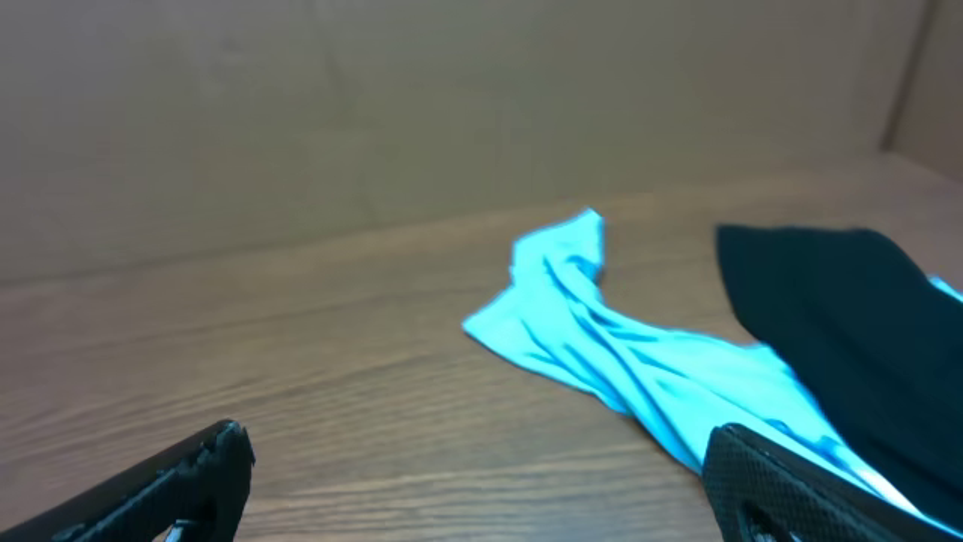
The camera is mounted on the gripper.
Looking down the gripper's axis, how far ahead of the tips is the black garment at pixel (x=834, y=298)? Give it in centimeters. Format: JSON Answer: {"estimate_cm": 28.0}
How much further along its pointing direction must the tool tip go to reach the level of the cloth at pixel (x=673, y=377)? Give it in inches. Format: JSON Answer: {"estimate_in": 8.2}
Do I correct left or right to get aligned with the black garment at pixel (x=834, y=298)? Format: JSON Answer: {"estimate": "right"}
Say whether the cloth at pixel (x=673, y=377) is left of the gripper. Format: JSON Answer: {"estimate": false}
